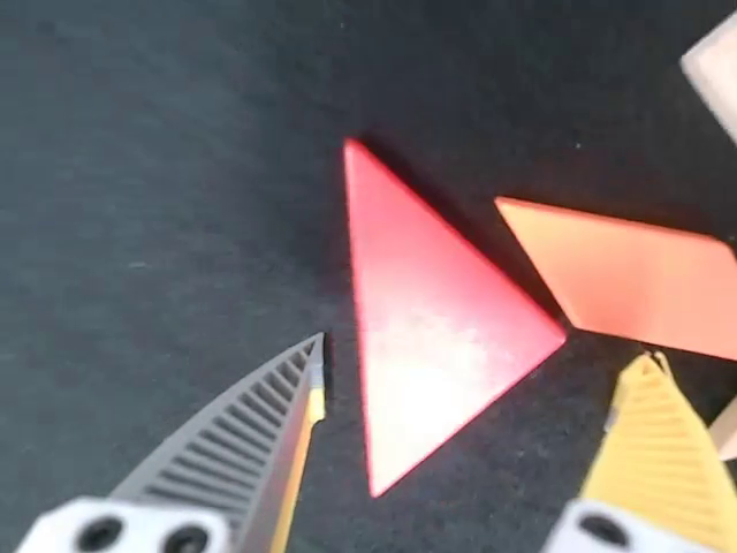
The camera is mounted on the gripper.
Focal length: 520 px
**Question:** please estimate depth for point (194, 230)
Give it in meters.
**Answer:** 0.126m

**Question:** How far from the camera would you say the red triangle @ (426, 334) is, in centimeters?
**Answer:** 12.8cm

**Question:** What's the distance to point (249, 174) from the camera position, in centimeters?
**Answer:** 12.0cm

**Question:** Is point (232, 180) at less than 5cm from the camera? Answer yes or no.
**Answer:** No

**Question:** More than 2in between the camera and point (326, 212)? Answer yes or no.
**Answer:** Yes

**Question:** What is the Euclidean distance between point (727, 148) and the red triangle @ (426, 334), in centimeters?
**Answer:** 7.4cm

